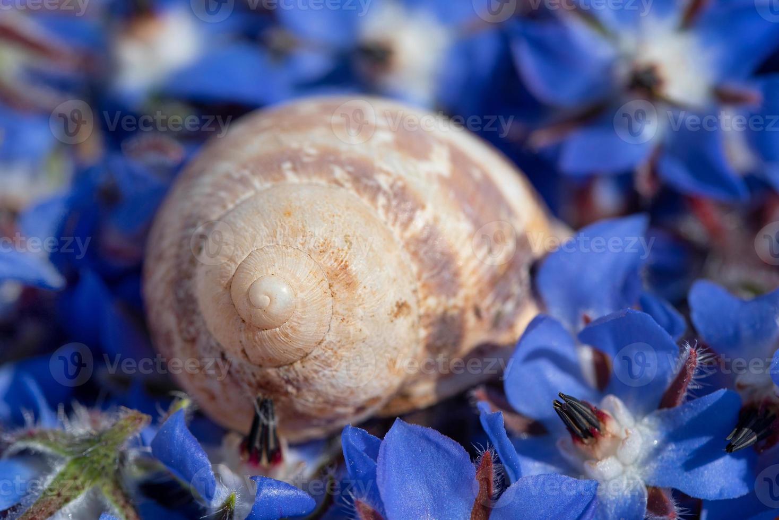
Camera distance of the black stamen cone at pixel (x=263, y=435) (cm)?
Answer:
Around 8.9 centimeters.
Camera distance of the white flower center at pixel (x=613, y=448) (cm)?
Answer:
Around 8.7 centimeters.
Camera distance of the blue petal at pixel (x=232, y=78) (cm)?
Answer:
Around 11.7 centimeters.
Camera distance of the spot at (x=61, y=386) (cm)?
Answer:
Around 10.3 centimeters.
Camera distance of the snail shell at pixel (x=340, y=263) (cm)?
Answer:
Around 8.4 centimeters.
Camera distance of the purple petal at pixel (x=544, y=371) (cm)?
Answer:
Around 9.1 centimeters.
